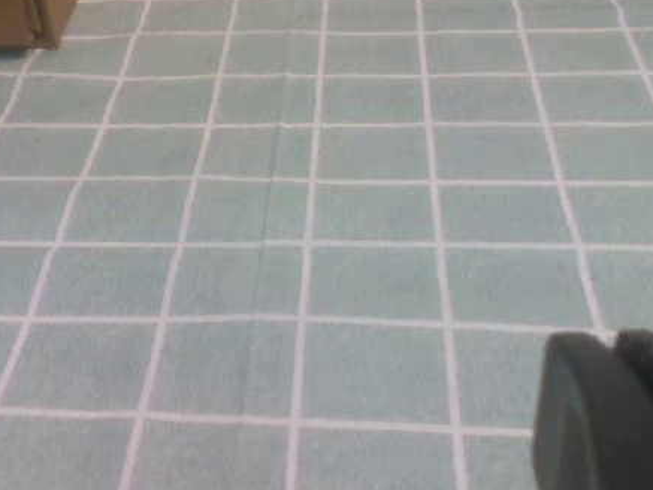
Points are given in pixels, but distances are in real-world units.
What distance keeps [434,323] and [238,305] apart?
66mm

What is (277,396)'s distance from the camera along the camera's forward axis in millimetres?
280

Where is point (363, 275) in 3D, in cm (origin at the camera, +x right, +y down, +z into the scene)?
(1.3, 1.1, 31.9)

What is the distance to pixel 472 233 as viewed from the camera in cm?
33.5

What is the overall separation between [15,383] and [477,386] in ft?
0.478

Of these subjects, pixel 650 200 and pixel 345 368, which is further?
pixel 650 200

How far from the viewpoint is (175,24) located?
1.505 feet

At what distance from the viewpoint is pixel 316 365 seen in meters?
0.289

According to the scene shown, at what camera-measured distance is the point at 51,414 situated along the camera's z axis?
0.276 meters

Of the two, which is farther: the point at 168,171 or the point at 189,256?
the point at 168,171

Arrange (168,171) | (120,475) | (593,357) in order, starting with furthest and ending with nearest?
(168,171)
(120,475)
(593,357)

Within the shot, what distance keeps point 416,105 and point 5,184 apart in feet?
0.586

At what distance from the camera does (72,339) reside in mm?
299

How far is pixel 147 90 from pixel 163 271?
0.407ft

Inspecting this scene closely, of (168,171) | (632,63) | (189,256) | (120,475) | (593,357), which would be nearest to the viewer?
(593,357)

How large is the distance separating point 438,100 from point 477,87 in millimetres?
21

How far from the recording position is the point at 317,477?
0.259 metres

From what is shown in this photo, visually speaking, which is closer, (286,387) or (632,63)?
(286,387)

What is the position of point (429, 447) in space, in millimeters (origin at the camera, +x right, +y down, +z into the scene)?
(30, 59, 266)

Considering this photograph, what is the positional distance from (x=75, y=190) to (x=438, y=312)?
156 mm

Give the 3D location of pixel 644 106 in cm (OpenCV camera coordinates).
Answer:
(13.3, -5.8, 39.3)

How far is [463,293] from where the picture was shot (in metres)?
0.313

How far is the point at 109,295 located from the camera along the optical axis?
0.315m
